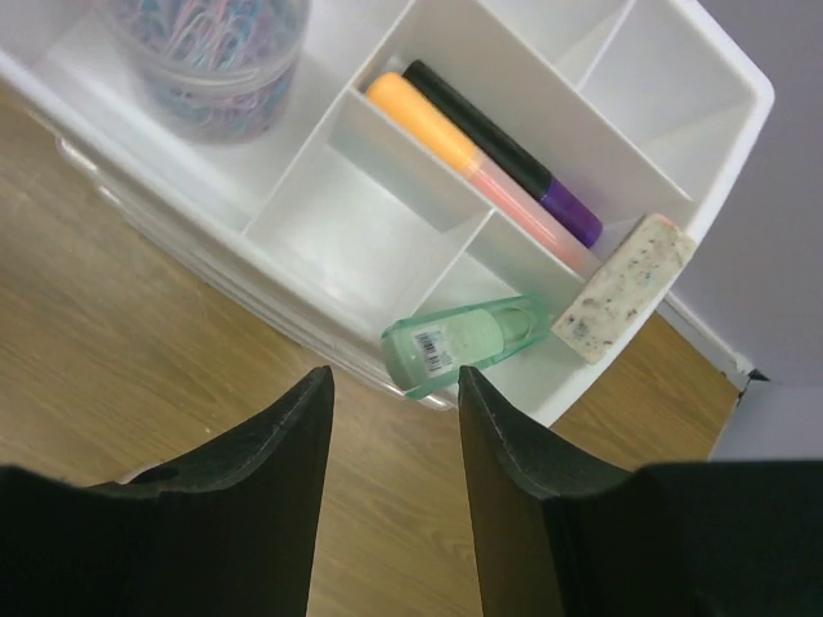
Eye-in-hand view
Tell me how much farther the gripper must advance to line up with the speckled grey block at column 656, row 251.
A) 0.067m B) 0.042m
B
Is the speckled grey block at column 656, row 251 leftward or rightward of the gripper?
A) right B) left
A
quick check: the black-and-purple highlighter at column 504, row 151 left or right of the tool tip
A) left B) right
B
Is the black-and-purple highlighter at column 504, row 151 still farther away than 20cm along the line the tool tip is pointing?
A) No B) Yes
A
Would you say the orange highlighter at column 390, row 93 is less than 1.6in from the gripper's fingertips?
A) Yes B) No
B
